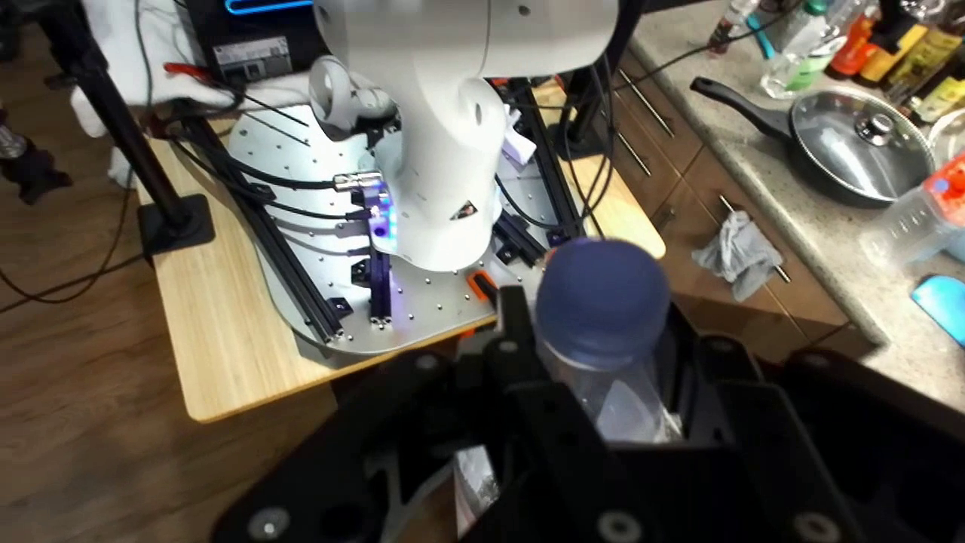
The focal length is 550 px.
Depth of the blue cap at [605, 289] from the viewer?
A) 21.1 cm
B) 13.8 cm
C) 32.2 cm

B)

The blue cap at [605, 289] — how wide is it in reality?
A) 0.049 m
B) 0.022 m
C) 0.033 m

C)

